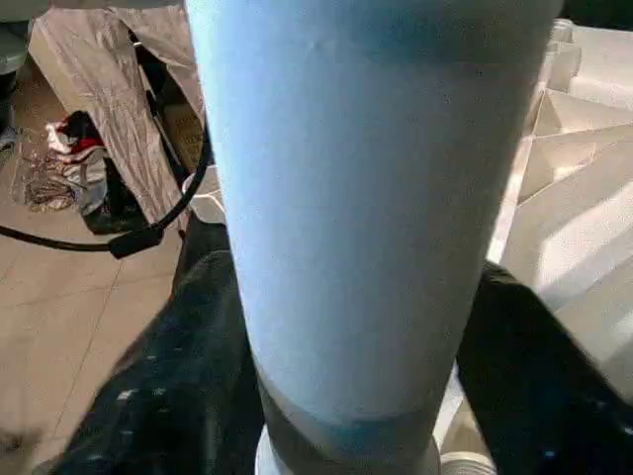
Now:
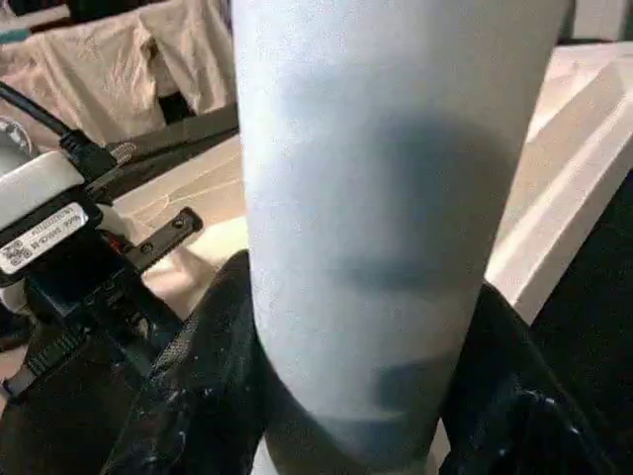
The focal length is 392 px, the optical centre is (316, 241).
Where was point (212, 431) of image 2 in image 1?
on the gripper
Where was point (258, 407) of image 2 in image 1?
on the gripper
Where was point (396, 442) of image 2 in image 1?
on the gripper
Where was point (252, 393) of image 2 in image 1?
on the gripper
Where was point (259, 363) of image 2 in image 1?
on the gripper
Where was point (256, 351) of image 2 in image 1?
on the gripper
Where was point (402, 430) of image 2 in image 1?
on the gripper
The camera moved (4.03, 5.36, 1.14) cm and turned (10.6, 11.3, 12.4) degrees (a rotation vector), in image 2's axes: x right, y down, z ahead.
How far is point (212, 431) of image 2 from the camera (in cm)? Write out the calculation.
In image 1: it moves with the camera, so can't triangulate
Depth ≈ 5.8 cm
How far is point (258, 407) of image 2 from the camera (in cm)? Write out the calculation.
In image 1: it moves with the camera, so can't triangulate
Depth ≈ 7.3 cm
